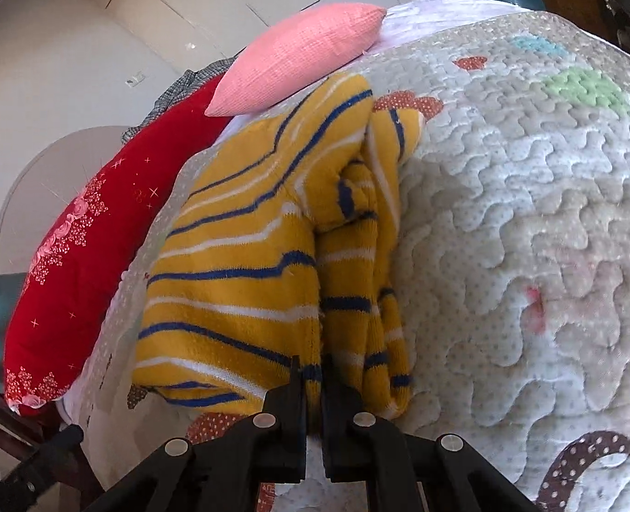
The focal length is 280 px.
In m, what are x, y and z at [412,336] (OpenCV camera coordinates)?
(0.042, 0.033, 0.111)

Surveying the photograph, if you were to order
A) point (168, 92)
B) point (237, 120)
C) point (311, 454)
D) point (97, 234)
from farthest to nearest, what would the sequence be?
1. point (168, 92)
2. point (237, 120)
3. point (97, 234)
4. point (311, 454)

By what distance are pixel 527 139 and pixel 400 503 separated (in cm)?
19.3

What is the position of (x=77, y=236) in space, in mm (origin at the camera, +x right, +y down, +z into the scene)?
(-539, -64, 478)

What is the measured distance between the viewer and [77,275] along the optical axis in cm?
48.1

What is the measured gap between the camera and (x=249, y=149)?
0.675 ft

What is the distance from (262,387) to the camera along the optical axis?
111 mm

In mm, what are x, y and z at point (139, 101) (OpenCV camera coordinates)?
(-1264, -1195, 1571)

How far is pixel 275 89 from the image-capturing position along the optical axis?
1.699 ft

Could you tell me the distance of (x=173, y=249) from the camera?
18.3 cm

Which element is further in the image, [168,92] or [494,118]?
[168,92]

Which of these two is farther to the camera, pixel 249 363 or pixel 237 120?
pixel 237 120

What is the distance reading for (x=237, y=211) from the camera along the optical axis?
159 millimetres

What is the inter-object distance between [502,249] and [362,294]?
0.07 meters

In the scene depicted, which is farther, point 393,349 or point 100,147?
point 100,147

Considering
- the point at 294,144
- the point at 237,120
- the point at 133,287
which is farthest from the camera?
the point at 237,120

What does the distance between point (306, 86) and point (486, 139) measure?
49.0cm

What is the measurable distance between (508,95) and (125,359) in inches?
19.25

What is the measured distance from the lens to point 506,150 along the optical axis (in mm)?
134

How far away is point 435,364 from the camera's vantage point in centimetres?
9.8

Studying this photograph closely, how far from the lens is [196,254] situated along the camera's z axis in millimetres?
163

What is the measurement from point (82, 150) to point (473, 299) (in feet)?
6.27

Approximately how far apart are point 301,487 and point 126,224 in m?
0.66
